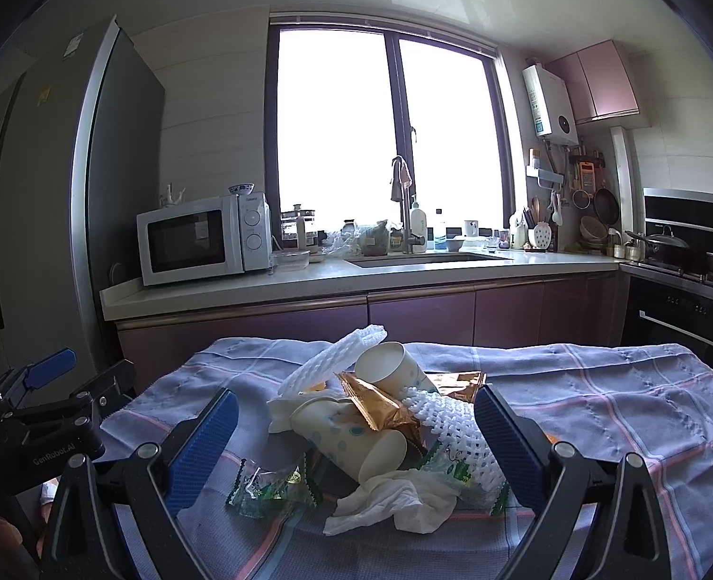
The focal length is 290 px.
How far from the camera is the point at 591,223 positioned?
149.6 cm

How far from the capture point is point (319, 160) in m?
1.341

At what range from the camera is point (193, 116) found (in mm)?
1024

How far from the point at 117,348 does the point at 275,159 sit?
3.485 feet

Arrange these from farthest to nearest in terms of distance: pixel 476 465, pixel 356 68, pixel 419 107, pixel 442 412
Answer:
pixel 419 107
pixel 356 68
pixel 442 412
pixel 476 465

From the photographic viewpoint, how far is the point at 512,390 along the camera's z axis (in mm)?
317

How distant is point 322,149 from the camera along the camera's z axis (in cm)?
133.6

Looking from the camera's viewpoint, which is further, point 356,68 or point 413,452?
point 356,68

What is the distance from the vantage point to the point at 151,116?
2.823ft

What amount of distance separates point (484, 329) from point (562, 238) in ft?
4.076

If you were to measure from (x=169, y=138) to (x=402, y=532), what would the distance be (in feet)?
4.999

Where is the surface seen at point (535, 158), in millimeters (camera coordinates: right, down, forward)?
(1075, -817, 1389)

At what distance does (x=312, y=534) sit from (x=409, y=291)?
68.5 cm

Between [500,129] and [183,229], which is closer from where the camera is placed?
[183,229]

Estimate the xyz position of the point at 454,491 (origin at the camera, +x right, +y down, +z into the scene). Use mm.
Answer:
(74, 147, 168)

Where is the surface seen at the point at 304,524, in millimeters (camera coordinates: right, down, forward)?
(-38, 171, 160)

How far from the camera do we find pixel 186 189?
104.2 cm

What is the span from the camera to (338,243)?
125.5cm

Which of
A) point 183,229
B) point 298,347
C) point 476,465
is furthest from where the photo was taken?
point 183,229

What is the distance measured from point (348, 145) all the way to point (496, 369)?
132.9cm

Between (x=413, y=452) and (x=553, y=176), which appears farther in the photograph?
(x=553, y=176)

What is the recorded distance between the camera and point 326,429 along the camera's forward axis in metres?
0.210

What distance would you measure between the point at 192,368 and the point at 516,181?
6.301 ft
